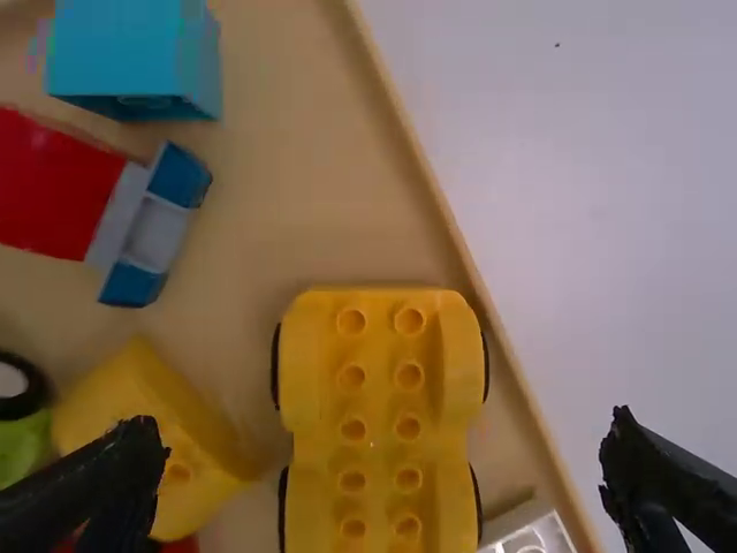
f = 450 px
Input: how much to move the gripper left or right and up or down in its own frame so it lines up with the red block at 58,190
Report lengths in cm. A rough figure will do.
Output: Left by 8 cm, up by 4 cm.
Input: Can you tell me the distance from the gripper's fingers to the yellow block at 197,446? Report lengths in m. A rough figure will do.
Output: 0.07 m.
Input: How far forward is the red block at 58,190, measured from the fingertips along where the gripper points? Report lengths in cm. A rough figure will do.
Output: 4 cm.
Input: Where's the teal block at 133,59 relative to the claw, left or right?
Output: Left.
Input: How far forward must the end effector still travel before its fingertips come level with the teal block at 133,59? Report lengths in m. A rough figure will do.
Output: 0.05 m.
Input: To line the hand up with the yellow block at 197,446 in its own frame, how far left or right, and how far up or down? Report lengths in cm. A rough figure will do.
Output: Left by 5 cm, down by 3 cm.
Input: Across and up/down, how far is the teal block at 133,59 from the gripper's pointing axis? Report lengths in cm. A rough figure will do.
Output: Left by 6 cm, up by 7 cm.
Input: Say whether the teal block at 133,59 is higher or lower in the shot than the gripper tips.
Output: Higher.
